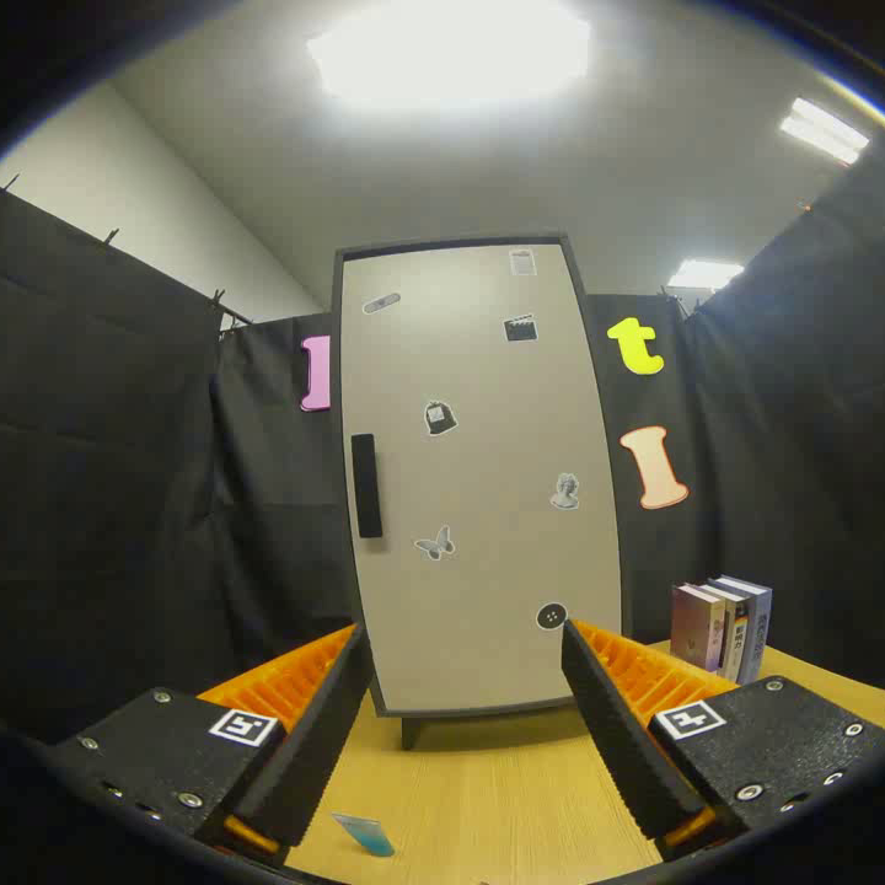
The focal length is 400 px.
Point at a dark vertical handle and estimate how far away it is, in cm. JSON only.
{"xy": [366, 484], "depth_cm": 49.8}
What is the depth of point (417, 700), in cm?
48.8
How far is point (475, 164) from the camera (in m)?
1.763
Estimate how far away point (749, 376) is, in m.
0.958
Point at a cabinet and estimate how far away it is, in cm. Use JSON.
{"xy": [478, 479], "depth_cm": 51.7}
